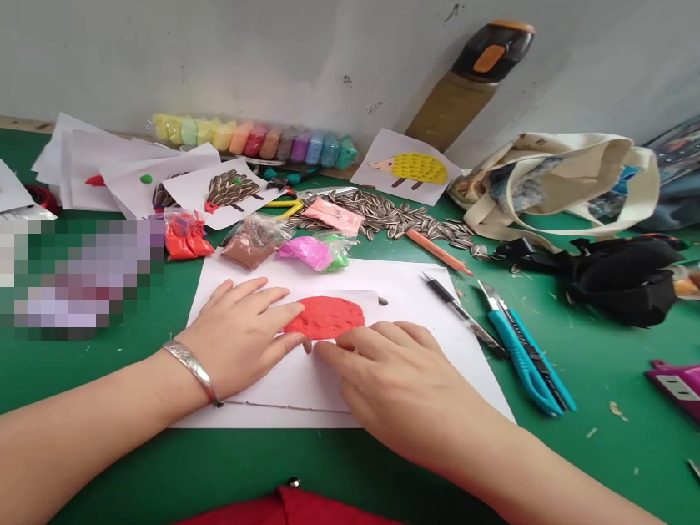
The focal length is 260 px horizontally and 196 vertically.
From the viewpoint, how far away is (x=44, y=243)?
21.4cm

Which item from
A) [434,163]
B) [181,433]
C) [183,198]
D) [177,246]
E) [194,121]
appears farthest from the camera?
[434,163]

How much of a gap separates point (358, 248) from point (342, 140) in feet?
0.82

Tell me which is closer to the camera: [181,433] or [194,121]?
[181,433]

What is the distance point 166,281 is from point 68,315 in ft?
0.31

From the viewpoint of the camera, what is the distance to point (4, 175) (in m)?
0.21

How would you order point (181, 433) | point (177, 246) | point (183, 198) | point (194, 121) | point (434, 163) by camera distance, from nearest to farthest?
1. point (181, 433)
2. point (177, 246)
3. point (183, 198)
4. point (194, 121)
5. point (434, 163)

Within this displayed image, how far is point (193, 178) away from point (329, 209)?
18.9 cm

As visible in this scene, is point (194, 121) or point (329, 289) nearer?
point (329, 289)

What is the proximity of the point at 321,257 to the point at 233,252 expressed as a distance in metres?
0.10

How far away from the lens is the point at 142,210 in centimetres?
26.1

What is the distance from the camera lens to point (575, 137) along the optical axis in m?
0.41

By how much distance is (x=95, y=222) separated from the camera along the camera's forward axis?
0.829ft

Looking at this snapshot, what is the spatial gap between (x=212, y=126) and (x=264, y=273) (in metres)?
0.31

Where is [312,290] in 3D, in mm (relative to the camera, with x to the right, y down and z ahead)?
(-43, 41, 286)

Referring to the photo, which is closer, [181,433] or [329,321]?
[181,433]

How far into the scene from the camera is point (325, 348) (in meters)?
0.23

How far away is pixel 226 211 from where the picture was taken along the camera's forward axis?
1.014ft

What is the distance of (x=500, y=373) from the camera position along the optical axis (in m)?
0.30

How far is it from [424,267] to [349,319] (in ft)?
0.49

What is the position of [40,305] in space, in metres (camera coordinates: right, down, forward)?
(-0.274, 0.051, 0.170)

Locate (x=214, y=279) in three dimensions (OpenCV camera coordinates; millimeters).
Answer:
(-146, 25, 255)

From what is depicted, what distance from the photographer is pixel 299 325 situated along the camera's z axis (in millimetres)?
255
